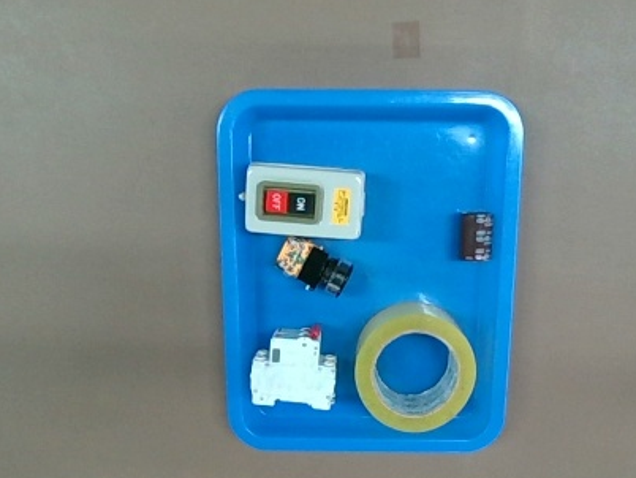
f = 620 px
* **width of the blue tray in scene (cm):** 26.4
* **width of the tape at x=423, y=410 in scene (cm):** 10.8
* **the blue tray range from camera (cm):** 55.3
* **direct distance the tape at x=423, y=410–the blue tray at x=437, y=152 (cm):** 23.7
